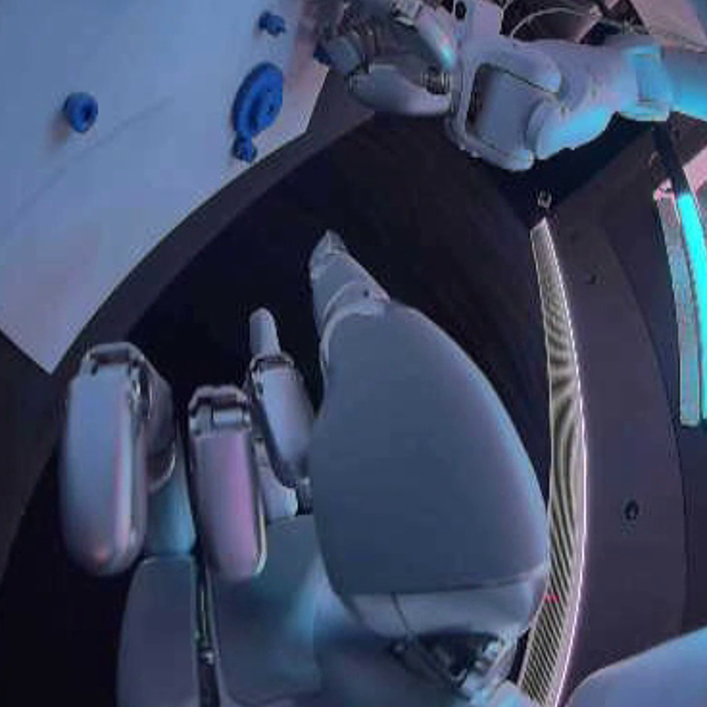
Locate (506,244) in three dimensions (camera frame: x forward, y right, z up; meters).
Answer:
(1.662, 1.125, 0.638)

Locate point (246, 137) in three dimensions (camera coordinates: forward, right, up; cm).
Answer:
(19.5, -9.6, 16.1)

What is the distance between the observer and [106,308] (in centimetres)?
15.8

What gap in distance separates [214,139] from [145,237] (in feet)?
0.292

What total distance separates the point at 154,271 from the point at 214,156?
110 mm

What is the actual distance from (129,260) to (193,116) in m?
0.105

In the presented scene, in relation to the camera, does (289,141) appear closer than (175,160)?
No

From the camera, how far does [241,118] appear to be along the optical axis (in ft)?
0.570

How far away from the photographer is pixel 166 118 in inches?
4.48

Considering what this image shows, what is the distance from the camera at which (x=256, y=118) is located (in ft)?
0.595

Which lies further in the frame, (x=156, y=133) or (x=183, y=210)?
(x=183, y=210)

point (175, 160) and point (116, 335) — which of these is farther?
point (116, 335)

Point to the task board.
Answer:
[56,170]

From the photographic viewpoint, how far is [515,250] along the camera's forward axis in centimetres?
173.5

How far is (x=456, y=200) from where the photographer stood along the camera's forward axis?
144.9cm

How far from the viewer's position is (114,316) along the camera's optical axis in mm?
174

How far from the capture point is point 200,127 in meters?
0.150

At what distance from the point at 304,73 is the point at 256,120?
10.0 centimetres
